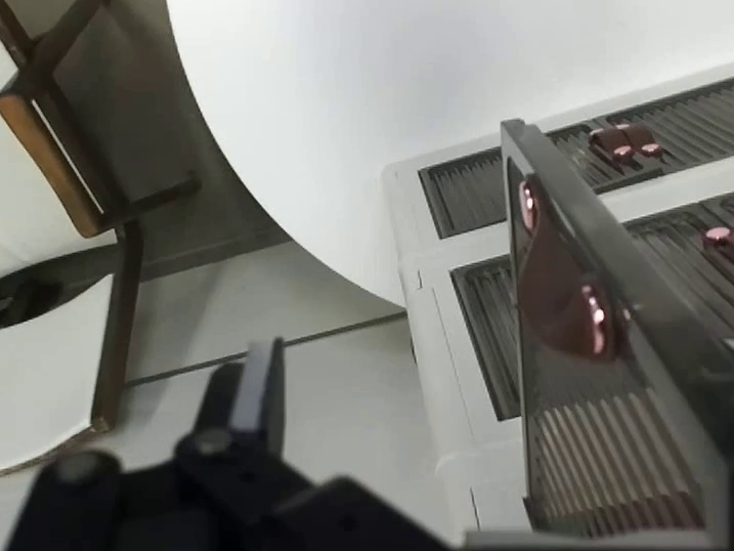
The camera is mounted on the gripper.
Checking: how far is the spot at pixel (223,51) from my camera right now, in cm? roughly 85.7 centimetres
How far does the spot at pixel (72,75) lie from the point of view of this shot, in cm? roughly 150.2 centimetres
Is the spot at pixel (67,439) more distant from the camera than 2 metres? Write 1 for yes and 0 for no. 0
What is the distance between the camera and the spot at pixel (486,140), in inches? roughly 35.0 inches
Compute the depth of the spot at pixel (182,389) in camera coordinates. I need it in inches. roughly 49.3 inches
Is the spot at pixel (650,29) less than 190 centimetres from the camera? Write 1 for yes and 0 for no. 1
